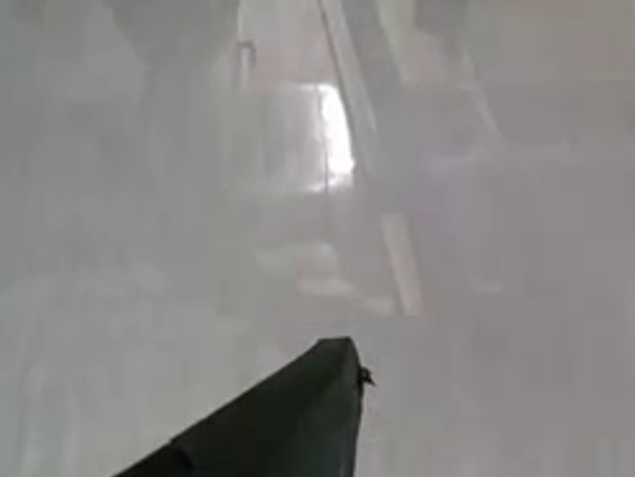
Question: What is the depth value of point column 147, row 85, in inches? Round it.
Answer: 14 in

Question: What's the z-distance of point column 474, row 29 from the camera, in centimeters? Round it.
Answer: 39 cm

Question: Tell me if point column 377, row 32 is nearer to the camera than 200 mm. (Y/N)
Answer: N

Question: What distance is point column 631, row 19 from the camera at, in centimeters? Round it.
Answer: 40 cm

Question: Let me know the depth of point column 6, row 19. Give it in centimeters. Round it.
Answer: 39 cm

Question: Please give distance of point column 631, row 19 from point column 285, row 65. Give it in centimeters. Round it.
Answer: 18 cm

